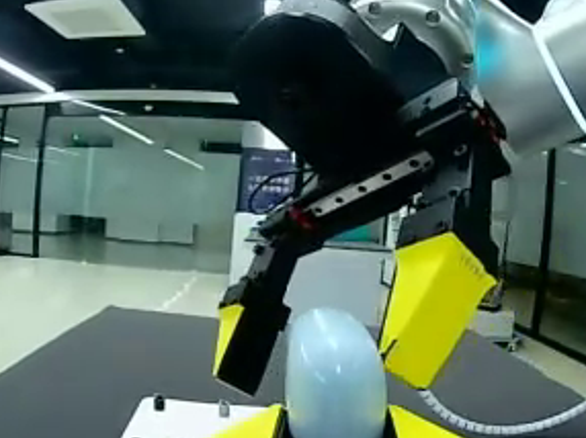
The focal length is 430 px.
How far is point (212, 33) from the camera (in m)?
3.337
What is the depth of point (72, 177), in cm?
440.7
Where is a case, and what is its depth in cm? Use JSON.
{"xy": [339, 389], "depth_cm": 9.8}
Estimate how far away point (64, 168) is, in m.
4.387
